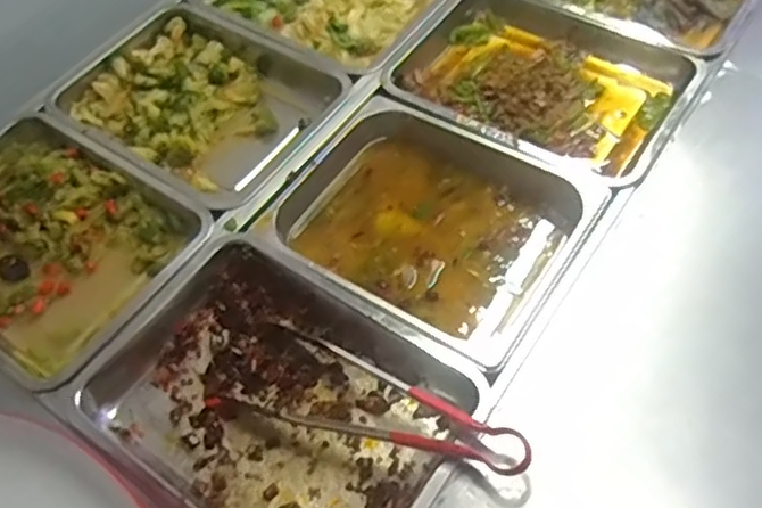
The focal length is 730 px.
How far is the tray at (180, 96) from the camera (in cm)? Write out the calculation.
Edges: (49, 107), (350, 82)
Physical size ≈ 40.6 cm
Size in the image = sqrt((350 - 49)^2 + (107 - 82)^2) = 302 px
Depth = focal length * physical size / size in the image = 730 * 40.6 / 302 = 98.1 cm
